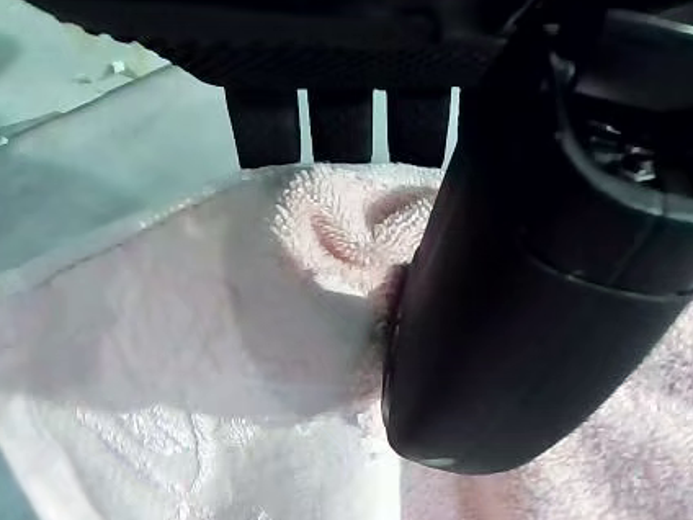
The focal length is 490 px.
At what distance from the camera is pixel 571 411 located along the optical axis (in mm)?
66

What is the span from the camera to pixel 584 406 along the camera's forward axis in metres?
0.065

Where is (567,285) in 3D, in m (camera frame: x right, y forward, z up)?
(0.024, 0.051, -0.003)

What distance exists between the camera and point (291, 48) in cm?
6.5

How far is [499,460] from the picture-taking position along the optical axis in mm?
78

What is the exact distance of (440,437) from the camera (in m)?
0.077

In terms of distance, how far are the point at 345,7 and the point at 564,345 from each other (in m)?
0.046

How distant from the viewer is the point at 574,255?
0.160 feet

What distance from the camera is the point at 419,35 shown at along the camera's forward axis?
5.7 cm

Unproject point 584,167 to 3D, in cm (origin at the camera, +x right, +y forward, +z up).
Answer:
(2.3, 4.5, 0.9)

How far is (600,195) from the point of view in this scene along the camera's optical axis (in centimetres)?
4.4

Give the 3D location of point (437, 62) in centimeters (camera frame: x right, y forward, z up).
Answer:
(1.2, 6.5, 2.7)

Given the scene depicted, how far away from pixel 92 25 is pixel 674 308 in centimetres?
7.6

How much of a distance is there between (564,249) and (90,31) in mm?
62

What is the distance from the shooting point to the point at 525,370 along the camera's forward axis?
2.37 inches

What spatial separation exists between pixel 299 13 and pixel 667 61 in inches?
1.56
